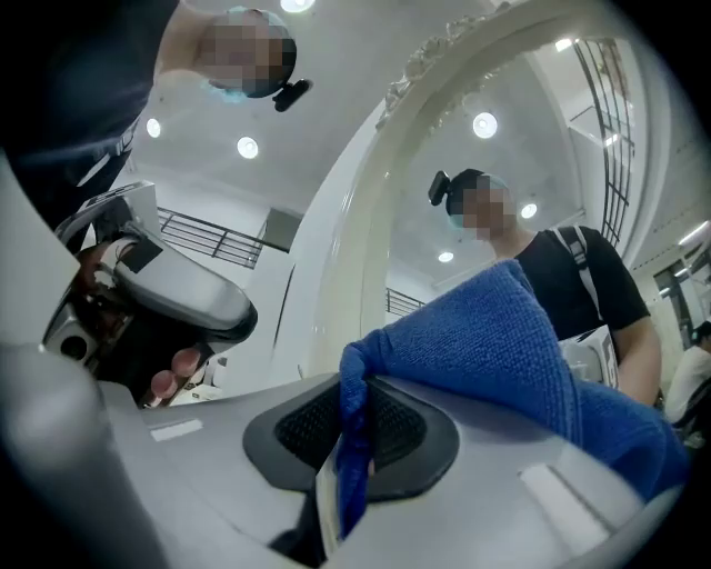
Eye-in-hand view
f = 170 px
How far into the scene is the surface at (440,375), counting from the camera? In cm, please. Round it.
8
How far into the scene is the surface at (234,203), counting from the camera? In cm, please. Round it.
346
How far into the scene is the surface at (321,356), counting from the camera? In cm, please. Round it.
15
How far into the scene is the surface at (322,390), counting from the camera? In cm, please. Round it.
8
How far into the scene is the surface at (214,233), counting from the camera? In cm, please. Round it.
308
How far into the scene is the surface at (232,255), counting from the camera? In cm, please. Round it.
319
